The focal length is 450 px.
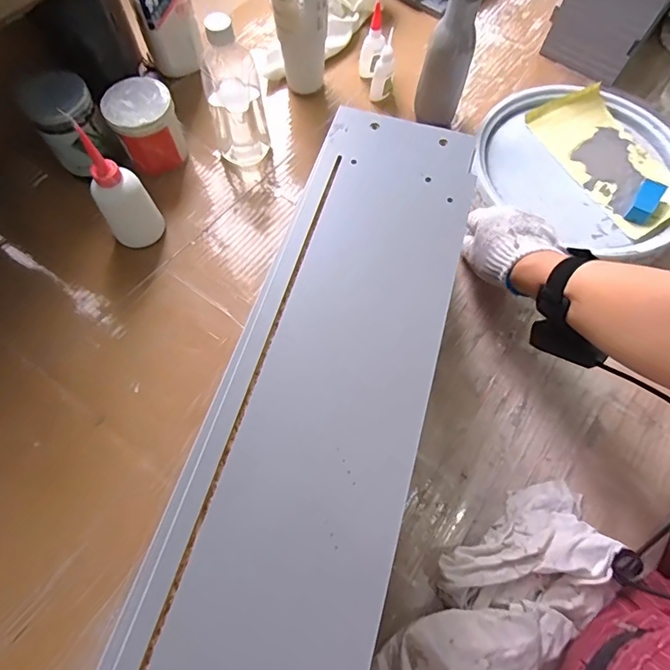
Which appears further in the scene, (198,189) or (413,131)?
(198,189)

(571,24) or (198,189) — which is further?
(571,24)

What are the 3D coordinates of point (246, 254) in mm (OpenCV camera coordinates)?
(-115, -105, 585)

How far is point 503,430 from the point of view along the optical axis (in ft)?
1.64

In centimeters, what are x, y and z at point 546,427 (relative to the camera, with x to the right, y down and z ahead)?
(23.6, 10.3, 50.2)

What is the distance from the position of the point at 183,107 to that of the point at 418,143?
1.453 feet

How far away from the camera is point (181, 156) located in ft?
2.05

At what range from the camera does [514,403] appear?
50.9 centimetres

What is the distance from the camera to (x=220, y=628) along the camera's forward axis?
14.81 inches

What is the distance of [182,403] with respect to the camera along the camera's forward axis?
1.660 feet

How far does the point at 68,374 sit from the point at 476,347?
47.3 centimetres

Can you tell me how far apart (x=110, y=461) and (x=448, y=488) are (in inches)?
14.25

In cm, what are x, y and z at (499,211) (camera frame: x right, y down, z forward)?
(18.2, -13.7, 50.1)

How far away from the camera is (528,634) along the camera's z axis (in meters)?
0.36

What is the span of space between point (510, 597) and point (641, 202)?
0.49 metres

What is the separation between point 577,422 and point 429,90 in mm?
485

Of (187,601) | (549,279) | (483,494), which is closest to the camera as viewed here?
(187,601)

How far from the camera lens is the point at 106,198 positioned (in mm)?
517

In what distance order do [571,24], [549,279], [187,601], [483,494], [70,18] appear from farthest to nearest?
[571,24]
[70,18]
[483,494]
[549,279]
[187,601]

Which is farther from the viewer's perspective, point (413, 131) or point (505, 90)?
point (505, 90)

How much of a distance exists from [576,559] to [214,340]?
1.412 feet

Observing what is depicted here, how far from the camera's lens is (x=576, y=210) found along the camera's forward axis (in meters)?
0.60

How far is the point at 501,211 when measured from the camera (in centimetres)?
49.9
